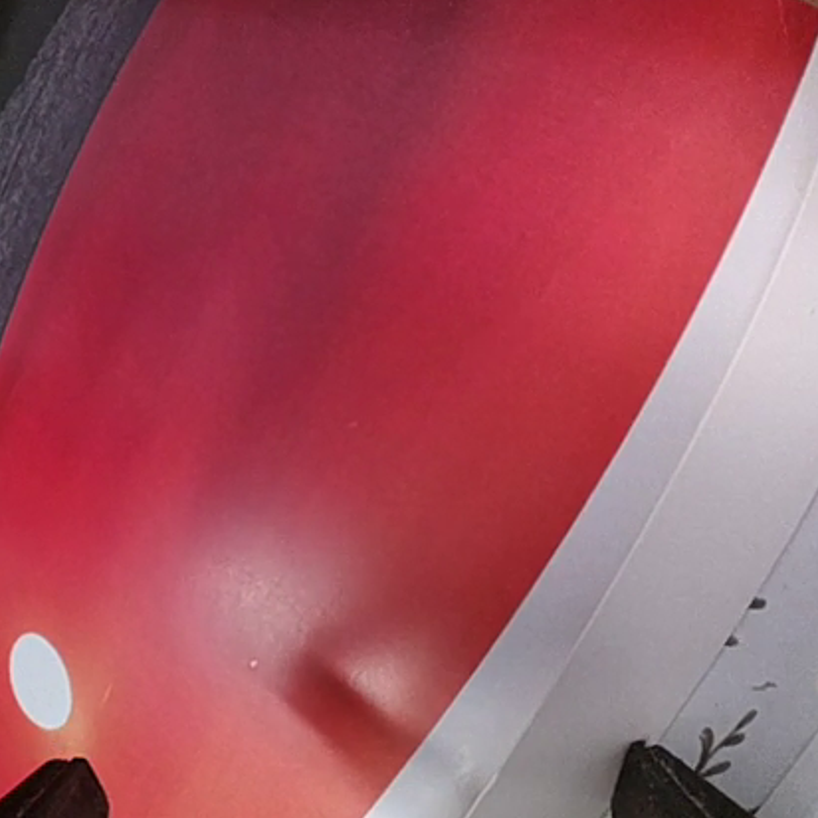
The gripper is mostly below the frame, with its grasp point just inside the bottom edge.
Robot, how far are your fingertips from the small white sun (cm)? Around 9.7 centimeters, I'd say.
